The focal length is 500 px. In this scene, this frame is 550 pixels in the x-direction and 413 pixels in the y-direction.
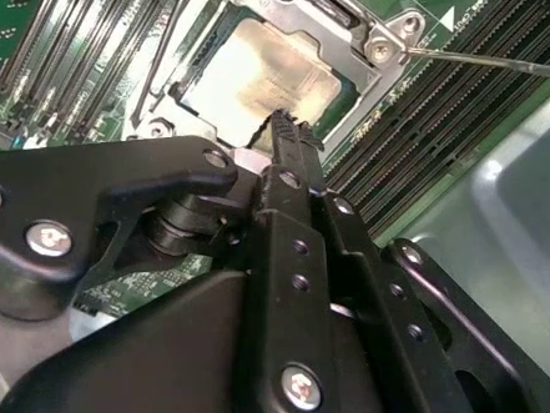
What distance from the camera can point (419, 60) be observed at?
175mm

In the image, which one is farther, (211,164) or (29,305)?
(211,164)

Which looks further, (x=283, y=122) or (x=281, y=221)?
(x=283, y=122)

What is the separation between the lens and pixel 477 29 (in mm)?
168

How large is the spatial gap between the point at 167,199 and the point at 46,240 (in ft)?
0.121

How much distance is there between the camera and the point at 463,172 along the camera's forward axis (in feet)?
0.671

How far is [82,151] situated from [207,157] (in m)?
0.030

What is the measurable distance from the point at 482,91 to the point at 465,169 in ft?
0.113

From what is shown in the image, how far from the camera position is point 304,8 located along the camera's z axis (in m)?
0.155

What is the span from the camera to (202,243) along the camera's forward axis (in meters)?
0.111

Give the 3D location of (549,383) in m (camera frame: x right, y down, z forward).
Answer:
(0.052, 0.033, 0.097)

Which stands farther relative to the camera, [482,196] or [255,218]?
[482,196]

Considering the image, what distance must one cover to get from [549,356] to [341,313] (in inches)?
3.45

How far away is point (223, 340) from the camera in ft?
0.243

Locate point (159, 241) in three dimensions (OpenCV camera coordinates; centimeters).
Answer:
(-2.5, 0.7, 10.7)

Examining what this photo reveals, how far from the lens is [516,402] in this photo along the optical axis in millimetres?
92

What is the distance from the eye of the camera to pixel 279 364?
66 mm

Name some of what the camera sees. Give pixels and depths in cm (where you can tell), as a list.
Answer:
- thin wire locking lever (513, 66)
- cpu (252, 71): 16.6 cm
